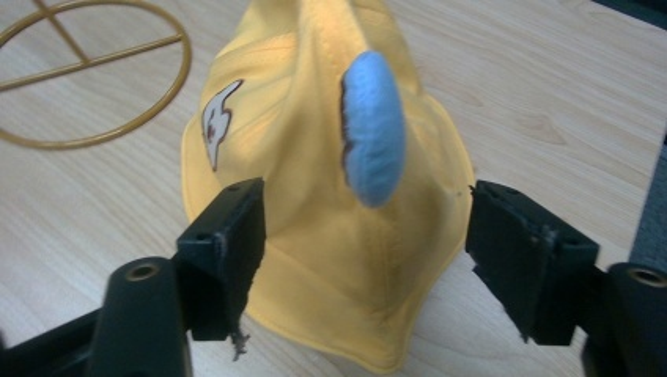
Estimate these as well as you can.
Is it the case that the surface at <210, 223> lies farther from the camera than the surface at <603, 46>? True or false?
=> false
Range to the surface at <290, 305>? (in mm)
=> approx. 184 mm
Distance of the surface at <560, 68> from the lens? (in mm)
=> approx. 298 mm
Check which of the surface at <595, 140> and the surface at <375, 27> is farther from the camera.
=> the surface at <595, 140>
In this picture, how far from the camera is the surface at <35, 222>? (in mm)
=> approx. 212 mm
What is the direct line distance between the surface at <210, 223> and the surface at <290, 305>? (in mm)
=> approx. 124 mm
